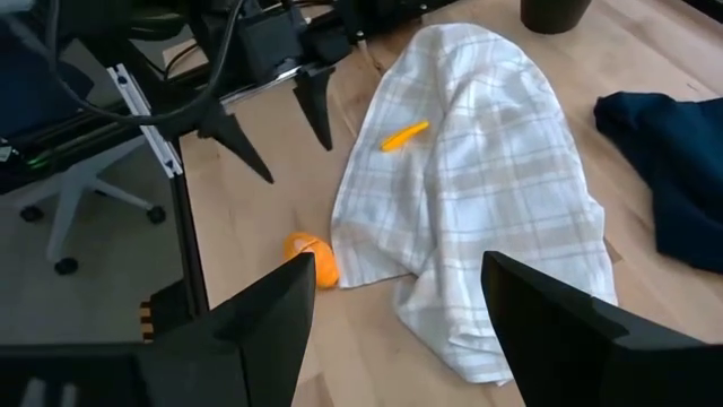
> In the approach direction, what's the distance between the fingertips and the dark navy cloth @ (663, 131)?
28.0 centimeters.
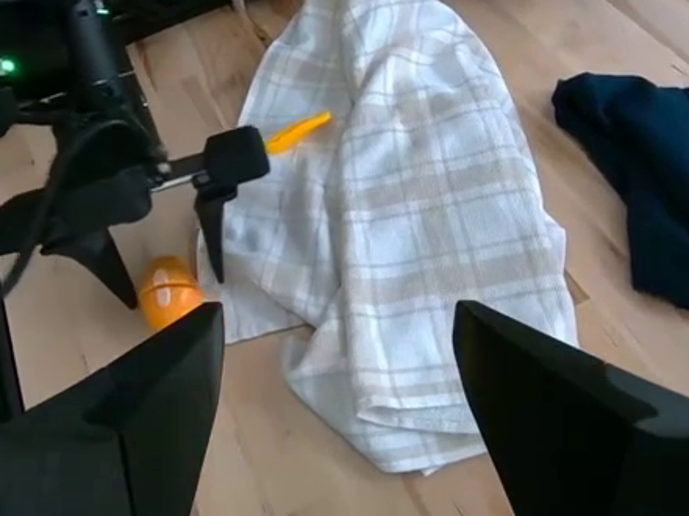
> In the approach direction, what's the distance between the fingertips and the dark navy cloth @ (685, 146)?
27.9 centimeters.
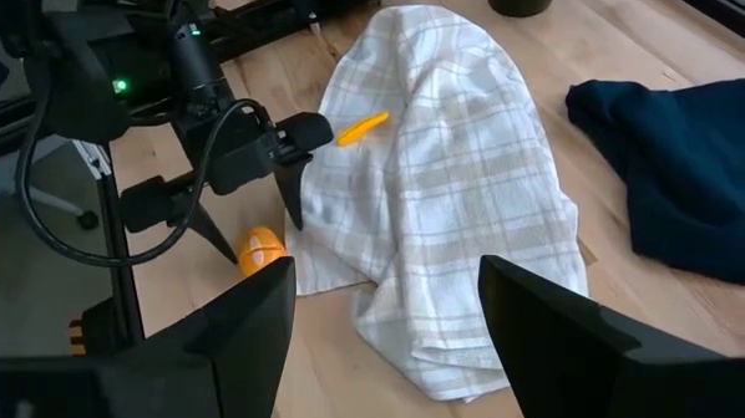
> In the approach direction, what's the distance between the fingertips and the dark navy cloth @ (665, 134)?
27.7 centimeters.
